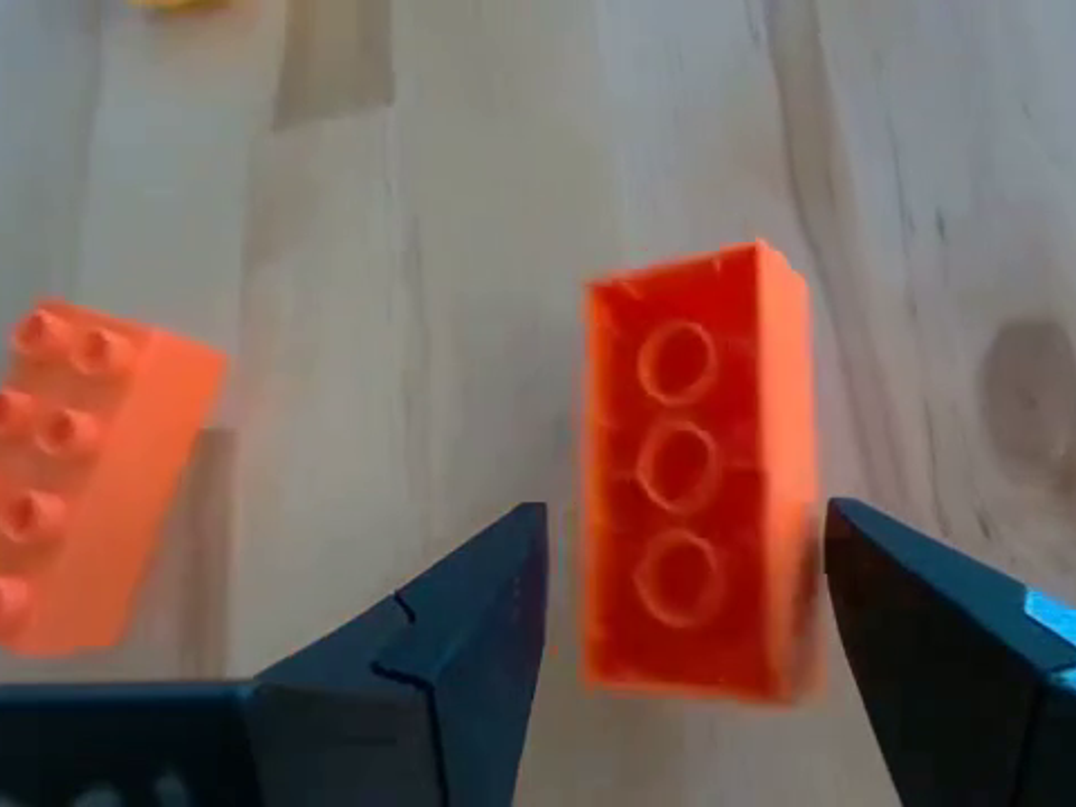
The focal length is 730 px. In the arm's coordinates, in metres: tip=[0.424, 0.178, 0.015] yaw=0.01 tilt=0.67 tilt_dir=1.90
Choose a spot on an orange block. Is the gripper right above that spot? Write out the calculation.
Orange block: pixel (25, 572)
Going straight down, the gripper lands at: (693, 531)
Error right in the image ≈ -0.117 m
Error up in the image ≈ -0.006 m
Image right, in the arm's axes = (cos(yaw), sin(yaw)) = (cos(0.01), sin(0.01)) = (1.000, 0.010)
Image up, in the arm's axes = (-sin(yaw), cos(yaw)) = (-0.010, 1.000)
Move = error right · image right + error up · image up = -0.117 · (1.000, 0.010) + (-0.006) · (-0.010, 1.000) = (-0.117, -0.007) m
Goal = tip + move = (0.424, 0.178) + (-0.117, -0.007) = (0.307, 0.171) m
Length of the move = √((-0.117)² + (-0.007)²) = 0.117 m
Lined up (within 0.02 m)? 0.117 ≥ 0.02, so no
